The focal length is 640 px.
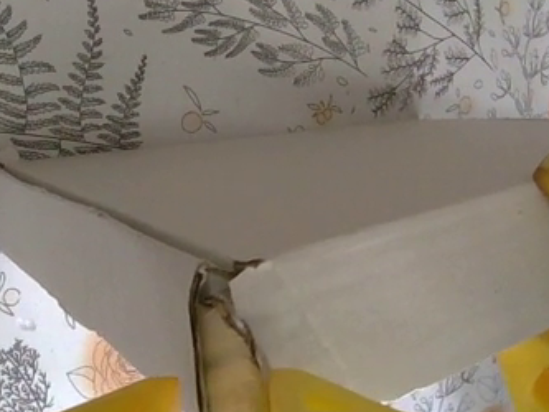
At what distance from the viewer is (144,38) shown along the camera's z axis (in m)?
0.215

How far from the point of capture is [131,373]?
242 millimetres

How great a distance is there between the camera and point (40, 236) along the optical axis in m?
0.159

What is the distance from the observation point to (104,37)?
207 millimetres

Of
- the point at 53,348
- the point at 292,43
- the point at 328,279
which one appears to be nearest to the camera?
the point at 328,279

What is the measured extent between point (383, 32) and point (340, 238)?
0.199m

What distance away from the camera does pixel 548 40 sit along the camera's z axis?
0.366m

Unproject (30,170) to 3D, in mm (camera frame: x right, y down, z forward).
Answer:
(-71, -10, 181)

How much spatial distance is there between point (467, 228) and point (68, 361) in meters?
0.157

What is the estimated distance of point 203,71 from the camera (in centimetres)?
23.3

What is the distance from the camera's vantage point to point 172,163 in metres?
0.184

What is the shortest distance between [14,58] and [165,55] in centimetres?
5.4

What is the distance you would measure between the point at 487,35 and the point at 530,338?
0.228m

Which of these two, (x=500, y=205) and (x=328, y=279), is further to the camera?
(x=500, y=205)

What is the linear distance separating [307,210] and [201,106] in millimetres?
121

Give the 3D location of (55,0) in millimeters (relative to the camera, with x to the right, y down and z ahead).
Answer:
(-69, -65, 194)

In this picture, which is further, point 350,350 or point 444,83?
point 444,83

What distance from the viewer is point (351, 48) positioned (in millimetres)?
276

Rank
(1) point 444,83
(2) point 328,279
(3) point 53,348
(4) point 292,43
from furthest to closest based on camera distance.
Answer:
(1) point 444,83, (4) point 292,43, (3) point 53,348, (2) point 328,279

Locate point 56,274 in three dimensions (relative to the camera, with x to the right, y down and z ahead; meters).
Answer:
(-0.053, 0.017, 0.153)

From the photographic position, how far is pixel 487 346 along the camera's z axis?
13.3 centimetres

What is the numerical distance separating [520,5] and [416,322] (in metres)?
0.276

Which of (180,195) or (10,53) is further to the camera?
(10,53)
